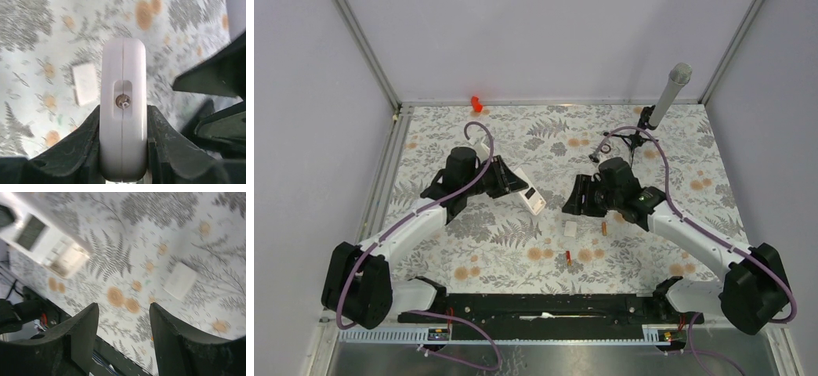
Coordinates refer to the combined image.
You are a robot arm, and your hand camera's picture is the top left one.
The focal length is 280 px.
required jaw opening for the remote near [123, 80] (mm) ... 17
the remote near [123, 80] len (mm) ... 53
